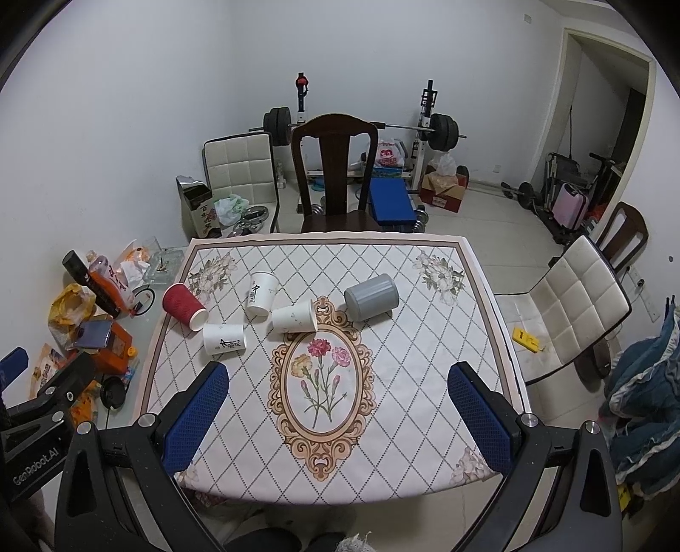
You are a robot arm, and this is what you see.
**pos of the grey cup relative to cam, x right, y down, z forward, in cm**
(7.1, 3.2, 55.5)

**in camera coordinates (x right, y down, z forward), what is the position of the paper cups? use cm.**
(-9.1, 5.8, 54.2)

